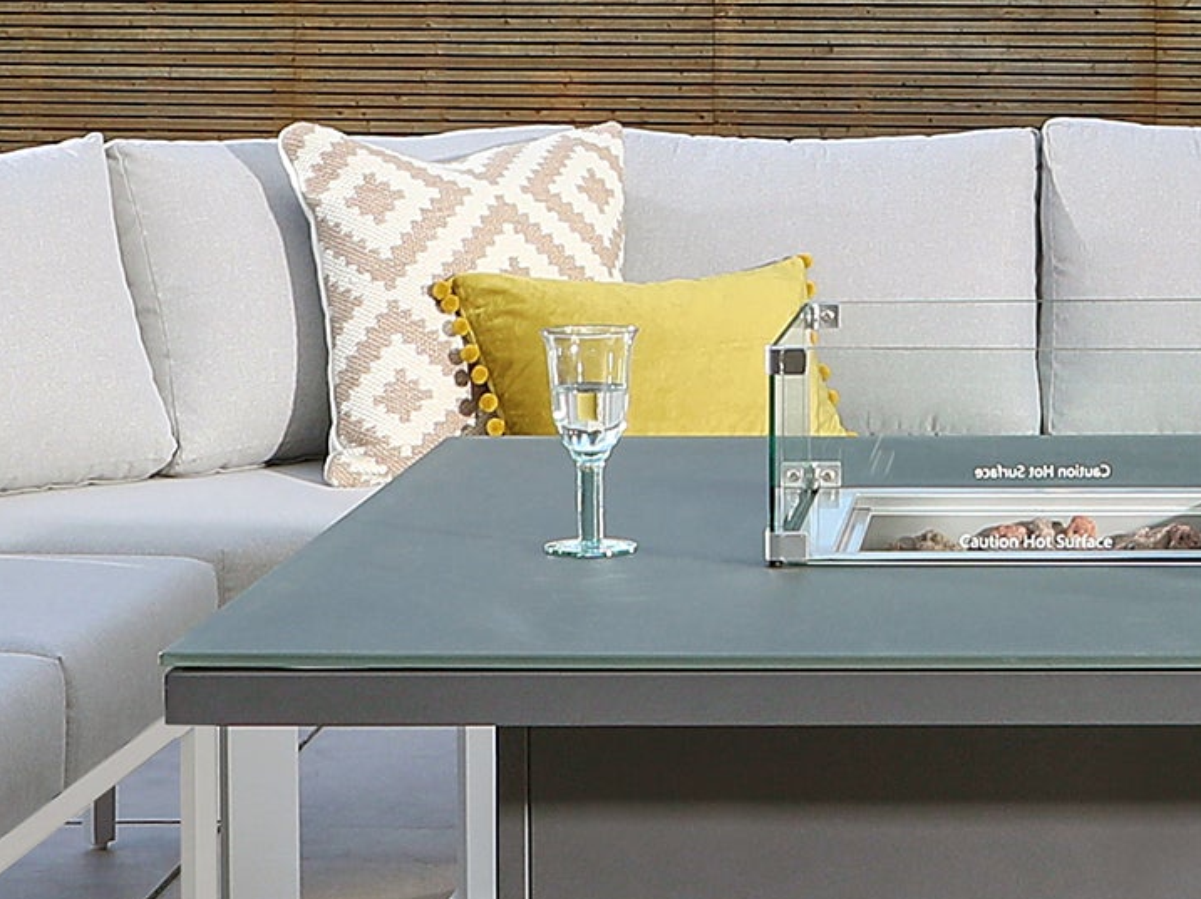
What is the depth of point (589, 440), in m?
3.09
